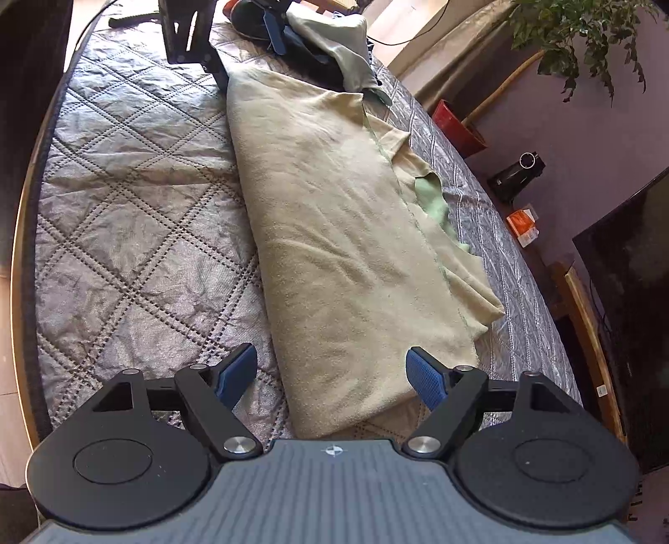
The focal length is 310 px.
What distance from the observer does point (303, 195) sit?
205 millimetres

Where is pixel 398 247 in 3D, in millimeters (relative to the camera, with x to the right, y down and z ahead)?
(58, -29, 270)

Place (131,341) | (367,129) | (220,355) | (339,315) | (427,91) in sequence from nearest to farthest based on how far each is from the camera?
(131,341)
(220,355)
(339,315)
(367,129)
(427,91)

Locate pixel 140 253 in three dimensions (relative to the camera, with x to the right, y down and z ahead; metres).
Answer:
(-0.111, -0.015, 0.155)

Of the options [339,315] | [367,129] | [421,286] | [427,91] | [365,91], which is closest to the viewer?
[339,315]

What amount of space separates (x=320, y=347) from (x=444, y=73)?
1.34 meters

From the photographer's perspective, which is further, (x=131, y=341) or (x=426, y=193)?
(x=426, y=193)

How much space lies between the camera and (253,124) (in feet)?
0.71

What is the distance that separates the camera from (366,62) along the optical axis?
41.3 cm

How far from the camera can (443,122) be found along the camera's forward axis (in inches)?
40.02

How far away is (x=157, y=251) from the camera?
0.16 meters

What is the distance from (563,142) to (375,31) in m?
1.01

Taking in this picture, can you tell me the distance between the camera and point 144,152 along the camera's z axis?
7.13 inches

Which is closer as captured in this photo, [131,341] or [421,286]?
[131,341]

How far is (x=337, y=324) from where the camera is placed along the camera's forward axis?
0.18 m

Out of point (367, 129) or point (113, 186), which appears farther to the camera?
point (367, 129)

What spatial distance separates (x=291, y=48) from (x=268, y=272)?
0.36 m

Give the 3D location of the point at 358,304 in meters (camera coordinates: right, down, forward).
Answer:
(0.016, 0.016, 0.197)

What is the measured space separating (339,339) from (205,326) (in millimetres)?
76

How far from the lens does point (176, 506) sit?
0.123 feet

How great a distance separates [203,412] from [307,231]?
13.9cm

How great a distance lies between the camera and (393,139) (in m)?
0.38

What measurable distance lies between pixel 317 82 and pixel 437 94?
3.292 feet
